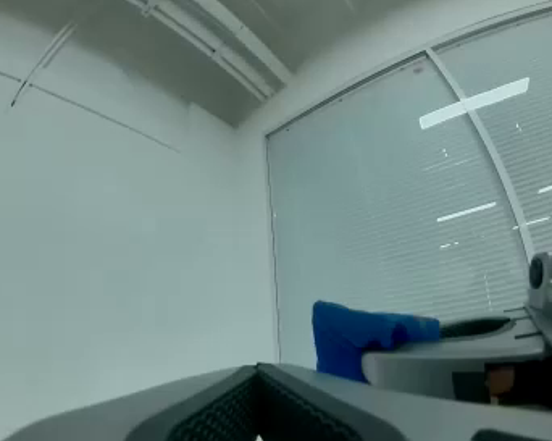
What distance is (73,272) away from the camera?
72.6cm

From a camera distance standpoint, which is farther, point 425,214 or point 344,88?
point 344,88

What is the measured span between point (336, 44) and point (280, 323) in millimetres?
1795

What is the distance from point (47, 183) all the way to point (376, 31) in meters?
1.94

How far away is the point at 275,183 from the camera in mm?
1454

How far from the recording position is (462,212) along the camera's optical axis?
0.84 meters

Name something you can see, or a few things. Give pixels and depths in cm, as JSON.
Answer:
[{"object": "cloth", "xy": [363, 335], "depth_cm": 12.2}]

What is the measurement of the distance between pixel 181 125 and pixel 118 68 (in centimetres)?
50.0

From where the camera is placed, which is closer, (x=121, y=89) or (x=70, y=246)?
(x=70, y=246)

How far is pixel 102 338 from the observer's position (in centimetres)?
73.5

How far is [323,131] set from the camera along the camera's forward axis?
1.34 meters

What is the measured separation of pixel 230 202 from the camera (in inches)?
61.63

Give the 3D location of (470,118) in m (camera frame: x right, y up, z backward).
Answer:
(0.852, 0.460, -0.892)

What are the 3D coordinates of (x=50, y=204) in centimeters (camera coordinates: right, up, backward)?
(-85.1, 8.1, -71.9)

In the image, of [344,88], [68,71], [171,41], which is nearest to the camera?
[68,71]

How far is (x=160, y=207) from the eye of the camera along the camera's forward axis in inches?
44.60

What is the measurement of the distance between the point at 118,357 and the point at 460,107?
5.906ft

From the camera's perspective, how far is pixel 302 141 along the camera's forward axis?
1417 mm
